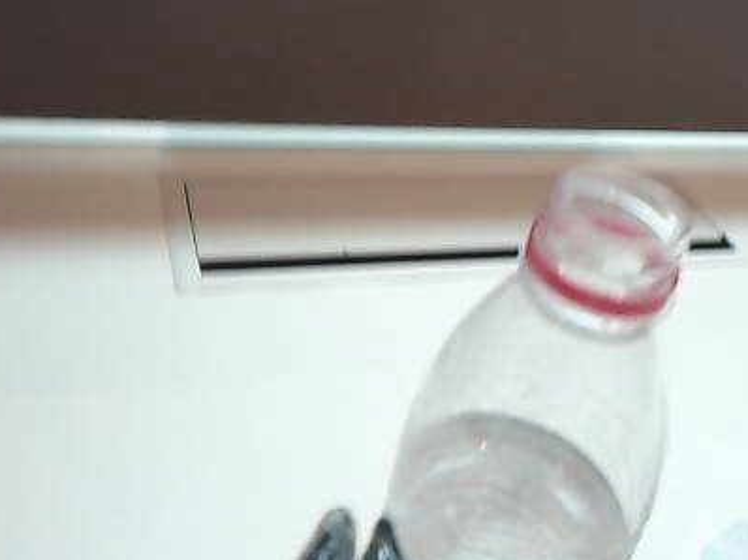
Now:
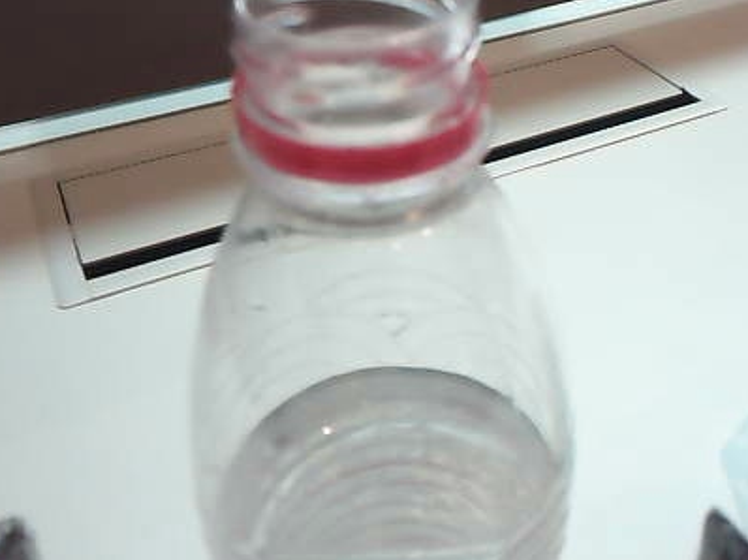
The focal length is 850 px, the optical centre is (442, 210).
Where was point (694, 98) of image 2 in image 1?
[732, 247]
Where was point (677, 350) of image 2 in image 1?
[680, 461]
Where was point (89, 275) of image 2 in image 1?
[203, 269]
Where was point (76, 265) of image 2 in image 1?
[193, 258]
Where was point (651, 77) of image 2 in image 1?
[698, 218]
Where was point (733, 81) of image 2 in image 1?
out of view
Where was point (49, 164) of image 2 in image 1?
[169, 165]
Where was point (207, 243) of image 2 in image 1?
[303, 267]
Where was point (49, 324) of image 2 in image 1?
[167, 303]
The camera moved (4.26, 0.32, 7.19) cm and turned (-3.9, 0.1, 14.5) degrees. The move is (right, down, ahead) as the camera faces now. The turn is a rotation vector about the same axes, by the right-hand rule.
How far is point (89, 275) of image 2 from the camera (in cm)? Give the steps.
Match in image 1: (203, 269)
Lens distortion: small
Corrected for the turn = (203, 269) rotated by (3.9, -0.1, -14.5) degrees = (218, 270)
Disparity in x = 218 − 89 = 129 px
Pixels from centre = 218 − 442 = -224 px
Depth = (focal length × move right − pixels from centre × move ahead) / disparity = (850 × 4.26 − (-224) × 7.19) / 129 = (3621 − (-1610.56)) / 129 = 5231.56 / 129 = 40.6 cm
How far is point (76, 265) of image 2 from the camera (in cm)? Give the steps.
Match in image 1: (193, 258)
Lens distortion: small
Corrected for the turn = (193, 258) rotated by (3.9, -0.1, -14.5) degrees = (205, 261)
Disparity in x = 205 − 76 = 129 px
Pixels from centre = 205 − 442 = -237 px
Depth = (focal length × move right − pixels from centre × move ahead) / disparity = (850 × 4.26 − (-237) × 7.19) / 129 = (3621 − (-1704.03)) / 129 = 5325.03 / 129 = 41.3 cm
